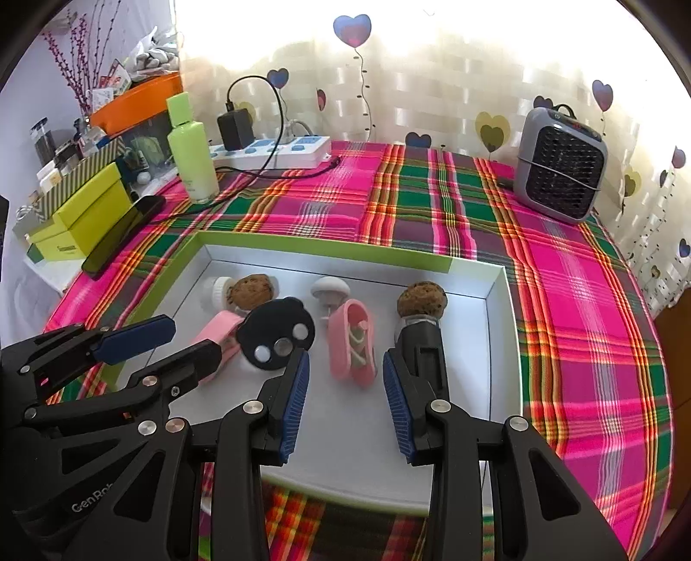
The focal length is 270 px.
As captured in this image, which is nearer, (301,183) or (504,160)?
(301,183)

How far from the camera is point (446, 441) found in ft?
0.199

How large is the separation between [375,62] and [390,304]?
39.3cm

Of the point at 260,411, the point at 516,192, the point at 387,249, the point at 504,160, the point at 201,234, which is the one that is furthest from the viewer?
the point at 504,160

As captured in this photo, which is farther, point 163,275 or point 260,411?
point 163,275

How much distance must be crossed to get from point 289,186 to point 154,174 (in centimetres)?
37.8

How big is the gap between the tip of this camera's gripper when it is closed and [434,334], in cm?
5.2

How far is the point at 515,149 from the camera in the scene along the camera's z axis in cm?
34.2

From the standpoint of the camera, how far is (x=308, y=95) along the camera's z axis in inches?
15.44

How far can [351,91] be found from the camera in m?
0.359

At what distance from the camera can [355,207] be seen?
0.263 metres

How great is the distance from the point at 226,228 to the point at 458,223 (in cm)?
23.8

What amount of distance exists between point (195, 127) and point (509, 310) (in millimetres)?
360

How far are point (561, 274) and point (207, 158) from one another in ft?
1.376

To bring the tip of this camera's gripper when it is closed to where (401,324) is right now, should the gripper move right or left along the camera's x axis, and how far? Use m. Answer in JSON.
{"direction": "right", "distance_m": 0.033}

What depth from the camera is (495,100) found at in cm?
30.3

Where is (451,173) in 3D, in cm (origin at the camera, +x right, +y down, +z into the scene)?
(14.8, -15.8, 31.7)

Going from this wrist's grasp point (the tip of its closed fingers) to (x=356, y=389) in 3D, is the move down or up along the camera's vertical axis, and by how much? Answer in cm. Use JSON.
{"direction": "down", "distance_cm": 2.1}

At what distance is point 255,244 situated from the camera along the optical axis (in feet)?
0.640

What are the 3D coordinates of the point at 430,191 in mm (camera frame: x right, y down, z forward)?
(102, -114, 284)

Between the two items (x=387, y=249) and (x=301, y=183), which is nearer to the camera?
(x=387, y=249)

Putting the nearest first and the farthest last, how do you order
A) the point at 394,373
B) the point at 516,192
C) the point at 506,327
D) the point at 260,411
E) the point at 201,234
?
the point at 260,411
the point at 394,373
the point at 506,327
the point at 201,234
the point at 516,192

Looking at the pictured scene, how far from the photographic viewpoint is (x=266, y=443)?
6.6 centimetres

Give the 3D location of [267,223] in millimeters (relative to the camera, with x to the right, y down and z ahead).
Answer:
(-77, -67, 256)

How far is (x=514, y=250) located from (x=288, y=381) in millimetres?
232

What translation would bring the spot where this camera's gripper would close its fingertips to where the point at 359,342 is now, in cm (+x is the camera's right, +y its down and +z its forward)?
(0.8, -0.7, 1.6)

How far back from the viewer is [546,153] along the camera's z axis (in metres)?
0.201
